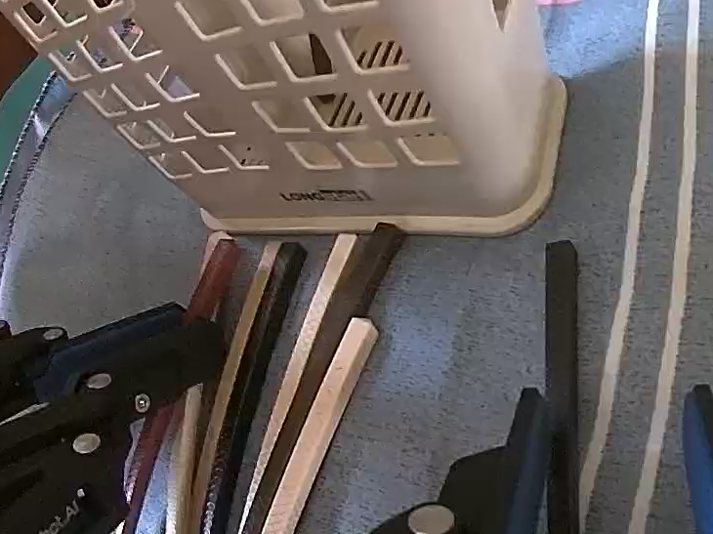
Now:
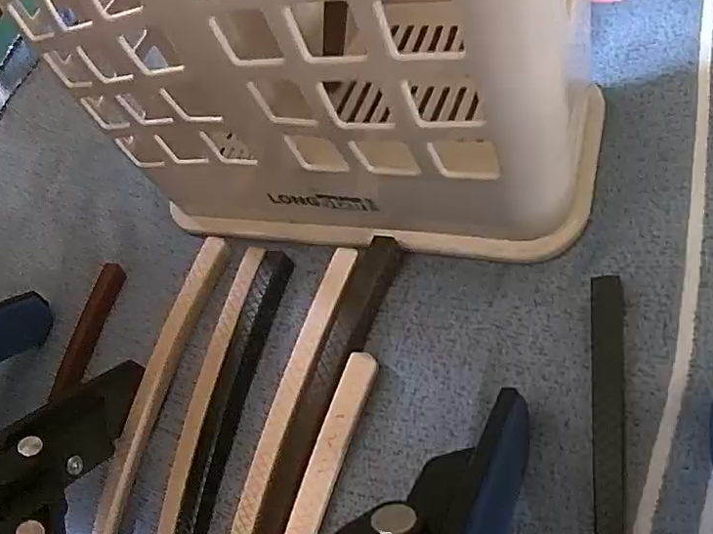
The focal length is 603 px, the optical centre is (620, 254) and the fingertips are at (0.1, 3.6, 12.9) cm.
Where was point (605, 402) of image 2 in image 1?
[557, 346]
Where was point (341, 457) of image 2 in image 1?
[340, 404]
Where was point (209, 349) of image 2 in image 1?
[236, 331]
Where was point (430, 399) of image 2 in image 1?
[414, 353]
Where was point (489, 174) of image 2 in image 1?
[452, 161]
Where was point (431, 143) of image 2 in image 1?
[400, 139]
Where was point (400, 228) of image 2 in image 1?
[393, 214]
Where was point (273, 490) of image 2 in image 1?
[287, 438]
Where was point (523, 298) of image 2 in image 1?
[494, 265]
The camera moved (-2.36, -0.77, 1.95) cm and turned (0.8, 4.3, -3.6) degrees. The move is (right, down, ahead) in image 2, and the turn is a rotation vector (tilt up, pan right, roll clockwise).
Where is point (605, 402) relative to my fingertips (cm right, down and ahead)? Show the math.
Match in image 1: (557, 346)
Lens distortion: small
Corrected for the turn = (557, 346) rotated by (-0.8, -4.3, 3.6) degrees = (505, 350)
Disparity in x = 505 - 605 = -100 px
Pixels from centre = 505 - 620 = -115 px
Depth = (focal length * move right - pixels from centre * move ahead) / disparity = (603 * (-2.36) - (-115) * 1.95) / (-100) = (-1423.08 - (-224.25)) / (-100) = -1198.83 / (-100) = 12.0 cm
Right of the camera = (x - centre x) * depth / focal length = (605 - 620) * 12.0 / 603 = -0.3 cm
Down from the camera = (y - centre y) * depth / focal length = (402 - 254) * 12.0 / 603 = 2.9 cm
Offset = (right, down, depth) - fingertips = (-0.3, 2.9, 12.0) - (0.1, 3.6, 12.9) = (-0.4, -0.7, -0.9) cm
Would closing now pinch that exact spot? yes
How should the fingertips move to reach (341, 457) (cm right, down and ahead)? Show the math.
Match in image 1: (340, 404)
Lens distortion: large, but it has little effect on this depth
Corrected for the turn = (340, 404) rotated by (-0.8, -4.3, 3.6) degrees = (272, 399)
Disparity in x = 272 - 341 = -69 px
Pixels from centre = 272 - 620 = -348 px
Depth = (focal length * move right - pixels from centre * move ahead) / disparity = (603 * (-2.36) - (-348) * 1.95) / (-69) = (-1423.08 - (-678.6)) / (-69) = -744.48 / (-69) = 10.8 cm
Right of the camera ≈ -5.7 cm
Down from the camera ≈ 4.1 cm
Offset = (right, down, depth) - fingertips = (-5.7, 4.1, 10.8) - (0.1, 3.6, 12.9) = (-5.8, 0.5, -2.1) cm
Would closing now pinch that exact spot? no
